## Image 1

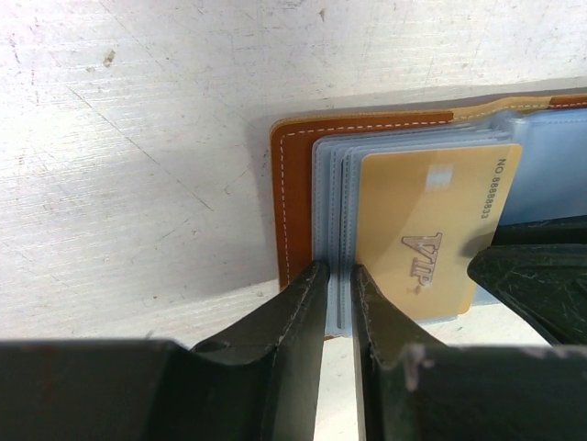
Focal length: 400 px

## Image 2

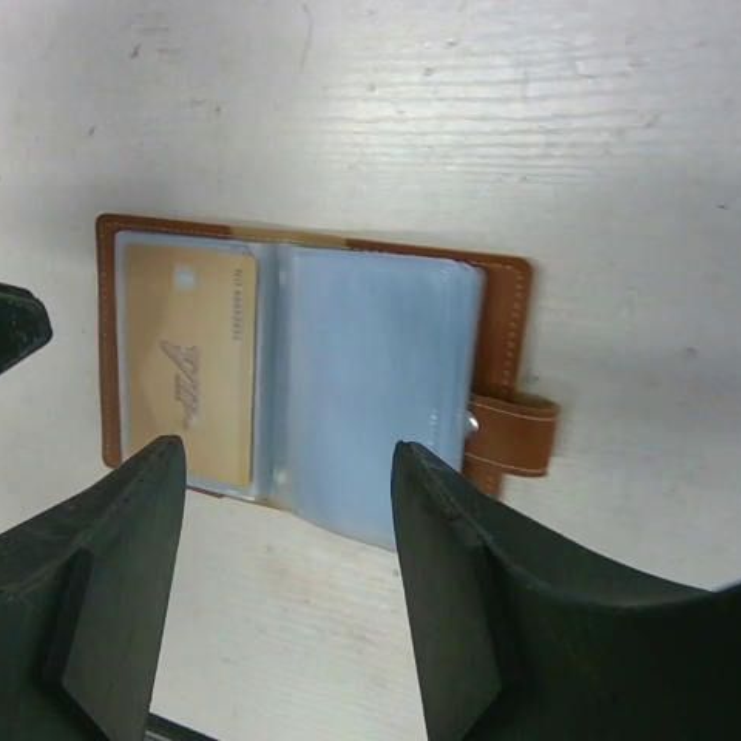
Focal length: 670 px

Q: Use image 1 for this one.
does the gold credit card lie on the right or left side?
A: Right
